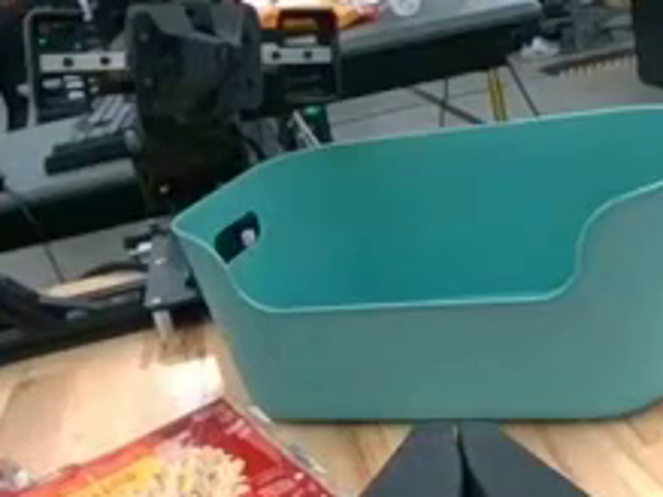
**At what distance from the camera does point (358, 486) appear? A rough figure will do.**
18 in

**Depth reading at point (537, 468)? A rough figure will do.**
4 in

**camera to point (631, 356) distance pls
A rough figure will do.**
18 in

**closer one? point (516, 374) / point (422, 174)**
Point (516, 374)

**Depth estimate for point (552, 159), please. A rough figure will do.**
24 in

